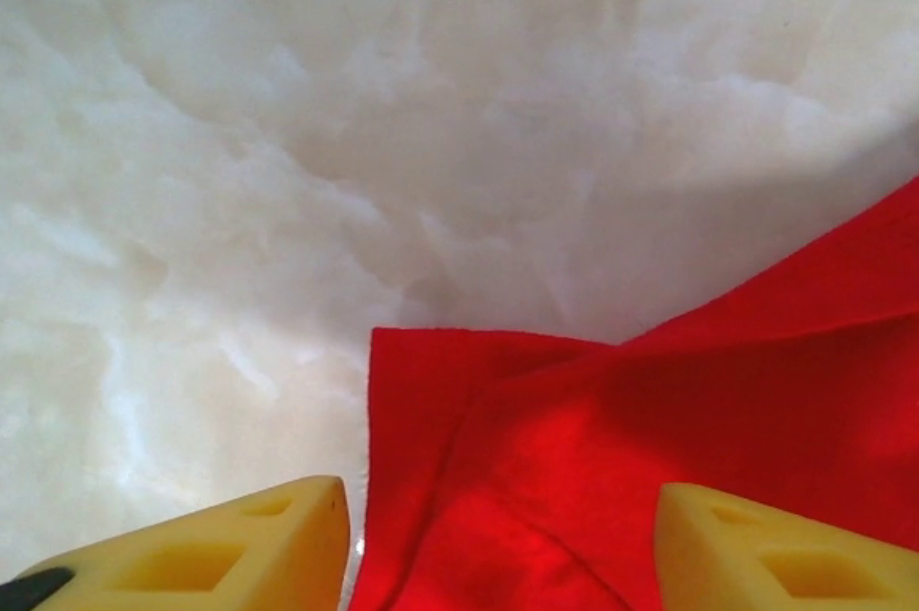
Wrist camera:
Lining up the fingers on the cloth at 840,390 means moving them 65 mm right and 2 mm up.
